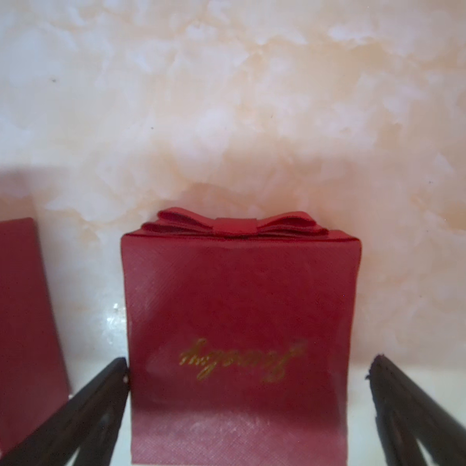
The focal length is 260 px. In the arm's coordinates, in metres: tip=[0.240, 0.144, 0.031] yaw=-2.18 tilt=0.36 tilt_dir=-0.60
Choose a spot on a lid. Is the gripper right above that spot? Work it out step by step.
Lid: at (238, 306)
Where the gripper would land: (248, 374)
Gap right in the picture ≈ -0.004 m
Gap up in the picture ≈ 0.024 m
Picture right, in the arm's axes = (cos(yaw), sin(yaw)) = (cos(-2.18), sin(-2.18)) = (-0.572, -0.820)
Picture up, in the arm's axes = (-sin(yaw), cos(yaw)) = (0.820, -0.572)
Move = gap right × picture right + gap up × picture up = -0.004 × (-0.572, -0.820) + 0.024 × (0.820, -0.572) = (0.022, -0.010) m
New position = tip + move = (0.240, 0.144) + (0.022, -0.010) = (0.262, 0.134) m
Length of the move = √(0.022² + (-0.010)²) = 0.024 m
Lined up (within 0.02 m)? 0.024 ≥ 0.02, so no
